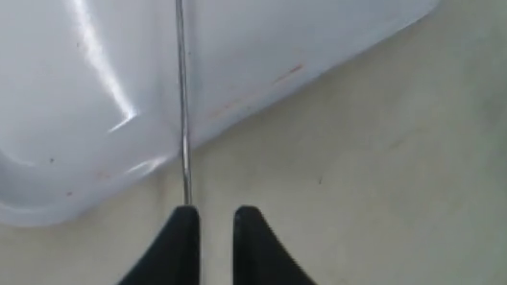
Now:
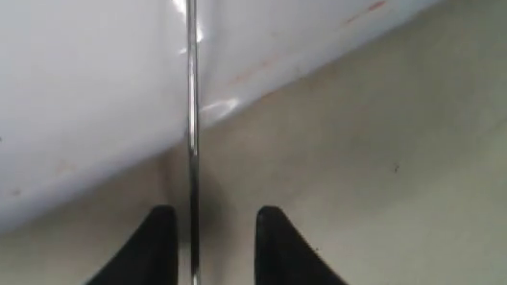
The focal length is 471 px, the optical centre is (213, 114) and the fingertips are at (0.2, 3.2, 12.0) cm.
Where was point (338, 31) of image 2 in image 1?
[274, 84]
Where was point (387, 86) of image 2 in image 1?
[310, 122]
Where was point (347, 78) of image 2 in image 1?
[283, 115]
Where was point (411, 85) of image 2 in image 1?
[326, 121]
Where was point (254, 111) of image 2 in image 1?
[224, 138]
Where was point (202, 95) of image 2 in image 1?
[190, 127]
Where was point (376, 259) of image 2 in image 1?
[311, 248]
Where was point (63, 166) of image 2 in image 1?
[100, 177]
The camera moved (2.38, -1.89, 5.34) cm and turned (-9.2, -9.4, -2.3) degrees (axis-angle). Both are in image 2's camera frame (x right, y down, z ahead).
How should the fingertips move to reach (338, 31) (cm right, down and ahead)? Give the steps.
Match in image 1: (274, 84)
Lens distortion: small
Corrected for the turn = (274, 84) rotated by (9.2, 9.4, 2.3) degrees = (360, 8)
Shift in y = 8 - 31 = -23 px
Pixels from centre = 8 - 114 = -106 px
Depth = (focal length * move down - pixels from centre * move ahead) / shift = (471 * (-1.89) - (-106) * 5.34) / (-23) = (-890.19 - (-566.04)) / (-23) = -324.15 / (-23) = 14.1 cm
Right of the camera = (x - centre x) * depth / focal length = (338 - 213) * 14.1 / 471 = 3.7 cm
Down from the camera = (y - centre y) * depth / focal length = (31 - 114) * 14.1 / 471 = -2.5 cm
From the fingertips = (right, down, depth) - fingertips = (3.7, -2.5, 14.1) - (0.2, 3.2, 12.0) = (3.5, -5.7, 2.1) cm
Between the fingers? no
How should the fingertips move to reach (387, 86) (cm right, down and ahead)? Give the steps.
Match in image 1: (310, 122)
Lens distortion: small
Corrected for the turn = (310, 122) rotated by (9.2, 9.4, 2.3) degrees = (397, 50)
Shift in y = 50 - 86 = -36 px
Pixels from centre = 50 - 114 = -64 px
Depth = (focal length * move down - pixels from centre * move ahead) / shift = (471 * (-1.89) - (-64) * 5.34) / (-36) = (-890.19 - (-341.76)) / (-36) = -548.43 / (-36) = 15.2 cm
Right of the camera = (x - centre x) * depth / focal length = (387 - 213) * 15.2 / 471 = 5.6 cm
Down from the camera = (y - centre y) * depth / focal length = (86 - 114) * 15.2 / 471 = -0.9 cm
From the fingertips = (right, down, depth) - fingertips = (5.6, -0.9, 15.2) - (0.2, 3.2, 12.0) = (5.4, -4.1, 3.2) cm
Between the fingers? no
